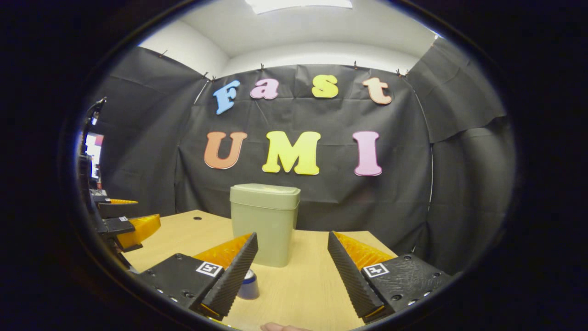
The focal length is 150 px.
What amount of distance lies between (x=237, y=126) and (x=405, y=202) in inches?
49.35

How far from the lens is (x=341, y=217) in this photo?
30.79 inches

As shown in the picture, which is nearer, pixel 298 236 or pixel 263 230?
pixel 263 230

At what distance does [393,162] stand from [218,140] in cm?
116.9

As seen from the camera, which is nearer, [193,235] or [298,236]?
[193,235]

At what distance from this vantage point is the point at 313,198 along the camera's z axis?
0.817 metres

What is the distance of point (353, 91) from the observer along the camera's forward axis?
833 millimetres

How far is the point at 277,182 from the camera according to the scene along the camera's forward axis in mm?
878

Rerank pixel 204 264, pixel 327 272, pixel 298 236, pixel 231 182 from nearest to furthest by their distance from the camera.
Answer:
pixel 204 264
pixel 327 272
pixel 298 236
pixel 231 182

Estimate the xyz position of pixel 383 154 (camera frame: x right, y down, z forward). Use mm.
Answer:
(504, -105, 740)

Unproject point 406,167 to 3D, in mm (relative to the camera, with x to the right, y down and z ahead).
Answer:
(659, -21, 699)

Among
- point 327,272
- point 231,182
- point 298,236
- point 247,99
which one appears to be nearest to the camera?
point 327,272

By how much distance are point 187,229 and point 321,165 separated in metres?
0.844

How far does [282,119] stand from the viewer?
3.049 ft

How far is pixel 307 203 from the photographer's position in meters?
0.817

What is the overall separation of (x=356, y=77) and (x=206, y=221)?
4.965 feet

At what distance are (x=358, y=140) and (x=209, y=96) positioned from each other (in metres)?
1.288

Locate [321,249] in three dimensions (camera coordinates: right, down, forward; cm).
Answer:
(10.7, 38.7, 54.4)

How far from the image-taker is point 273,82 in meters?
0.966

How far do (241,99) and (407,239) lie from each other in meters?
1.665

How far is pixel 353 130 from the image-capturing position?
816mm

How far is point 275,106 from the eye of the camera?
945 millimetres

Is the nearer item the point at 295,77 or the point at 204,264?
the point at 204,264
